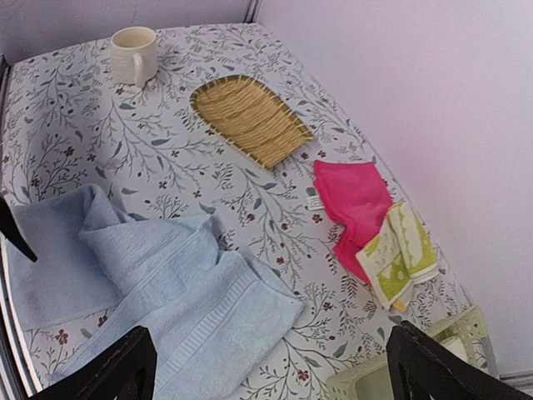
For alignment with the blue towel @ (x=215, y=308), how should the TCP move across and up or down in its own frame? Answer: left: 0.067 metres, down: 0.182 metres
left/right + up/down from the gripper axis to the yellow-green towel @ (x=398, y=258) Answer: right: 0.209 metres, down: 0.177 metres
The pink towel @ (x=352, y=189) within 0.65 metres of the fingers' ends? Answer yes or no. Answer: yes
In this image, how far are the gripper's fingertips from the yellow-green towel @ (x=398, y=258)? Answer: about 0.386 metres
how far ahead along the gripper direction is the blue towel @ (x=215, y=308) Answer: about 0.183 metres
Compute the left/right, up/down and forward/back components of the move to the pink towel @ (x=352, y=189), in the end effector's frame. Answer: right: 0.148 metres, down: 0.103 metres, forward: 0.378 metres
